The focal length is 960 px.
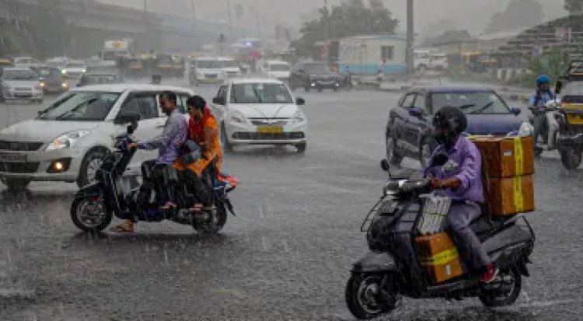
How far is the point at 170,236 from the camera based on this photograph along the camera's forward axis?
34.8 feet

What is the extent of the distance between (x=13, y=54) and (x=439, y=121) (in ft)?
243

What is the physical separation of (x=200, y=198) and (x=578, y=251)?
4.02 meters

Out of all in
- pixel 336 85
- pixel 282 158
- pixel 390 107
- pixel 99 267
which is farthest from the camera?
pixel 336 85

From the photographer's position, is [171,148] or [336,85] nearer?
[171,148]

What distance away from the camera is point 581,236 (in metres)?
10.5

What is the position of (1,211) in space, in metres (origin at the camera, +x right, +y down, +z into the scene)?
(-3.69, 0.65, 12.17)

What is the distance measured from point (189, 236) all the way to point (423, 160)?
648cm

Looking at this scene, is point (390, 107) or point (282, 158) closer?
point (282, 158)

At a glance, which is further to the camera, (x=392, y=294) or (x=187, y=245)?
(x=187, y=245)

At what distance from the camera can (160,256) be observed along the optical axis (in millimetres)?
9438

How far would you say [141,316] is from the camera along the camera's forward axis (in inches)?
278

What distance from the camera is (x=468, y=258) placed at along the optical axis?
6.86 meters

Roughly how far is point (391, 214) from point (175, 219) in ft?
13.8

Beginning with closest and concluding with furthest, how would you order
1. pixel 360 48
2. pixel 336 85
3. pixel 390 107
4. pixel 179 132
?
pixel 179 132, pixel 390 107, pixel 336 85, pixel 360 48

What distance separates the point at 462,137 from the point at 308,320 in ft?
5.69

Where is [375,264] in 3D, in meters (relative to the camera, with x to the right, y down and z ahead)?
(0.59, 0.73, 6.75)

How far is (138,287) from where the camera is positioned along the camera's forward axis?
26.3ft

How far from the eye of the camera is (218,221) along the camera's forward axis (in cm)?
1076

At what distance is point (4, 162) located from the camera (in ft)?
44.6

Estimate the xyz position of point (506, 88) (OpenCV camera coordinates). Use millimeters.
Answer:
(10865, -3655, 48438)

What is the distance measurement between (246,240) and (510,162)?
12.9 feet

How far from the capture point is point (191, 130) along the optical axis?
1069 cm
